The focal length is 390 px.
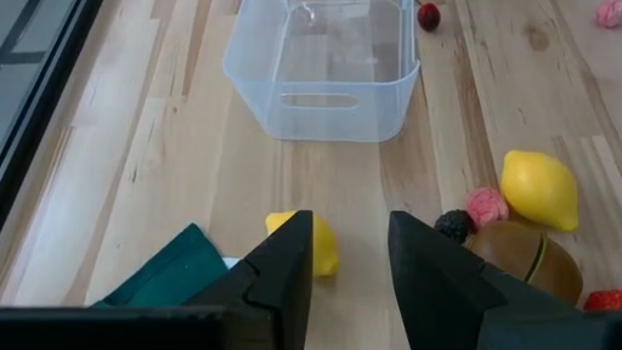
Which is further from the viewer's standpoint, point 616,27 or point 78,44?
point 78,44

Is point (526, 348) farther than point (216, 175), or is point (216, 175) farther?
point (216, 175)

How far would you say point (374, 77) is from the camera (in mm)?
359

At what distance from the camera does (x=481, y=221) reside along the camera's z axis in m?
0.27

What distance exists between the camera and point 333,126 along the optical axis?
1.028 feet

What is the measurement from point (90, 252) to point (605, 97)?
0.44m

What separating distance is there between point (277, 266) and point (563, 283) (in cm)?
21.7

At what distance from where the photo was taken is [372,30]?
386mm

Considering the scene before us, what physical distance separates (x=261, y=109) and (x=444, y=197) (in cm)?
15.5

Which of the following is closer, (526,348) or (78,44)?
(526,348)

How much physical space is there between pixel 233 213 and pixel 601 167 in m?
0.28

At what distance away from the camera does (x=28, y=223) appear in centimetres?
33.7

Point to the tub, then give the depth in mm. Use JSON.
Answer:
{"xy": [326, 56], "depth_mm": 380}

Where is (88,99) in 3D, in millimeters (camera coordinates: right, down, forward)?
(-224, -76, 397)

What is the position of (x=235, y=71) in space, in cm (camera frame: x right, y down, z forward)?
(-5.9, -8.1, 30.6)

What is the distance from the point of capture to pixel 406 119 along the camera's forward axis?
1.093 ft

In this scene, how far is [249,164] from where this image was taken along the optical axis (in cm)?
33.5

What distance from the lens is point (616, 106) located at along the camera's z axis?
309 millimetres
